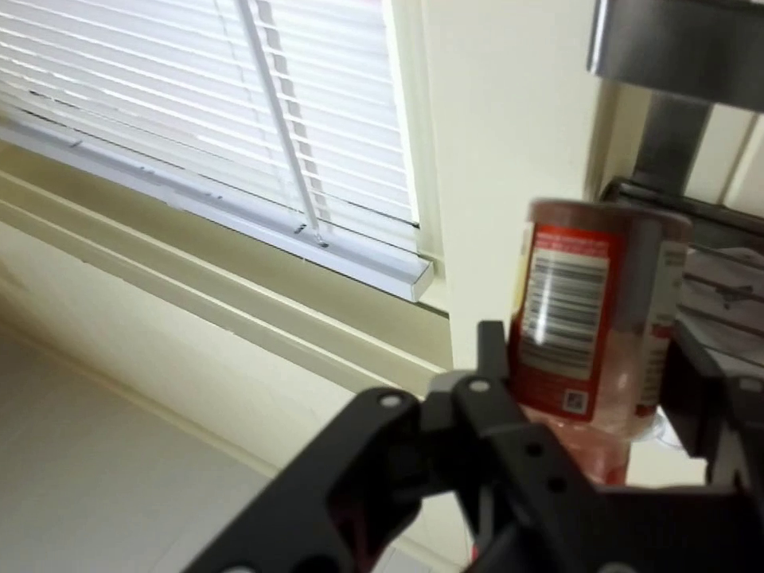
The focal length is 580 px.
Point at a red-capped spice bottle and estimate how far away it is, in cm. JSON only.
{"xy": [602, 263], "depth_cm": 14.3}
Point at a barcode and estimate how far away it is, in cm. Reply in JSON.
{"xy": [566, 283], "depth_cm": 14.6}
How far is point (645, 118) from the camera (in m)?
0.27
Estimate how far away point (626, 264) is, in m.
0.14
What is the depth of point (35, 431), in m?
1.32
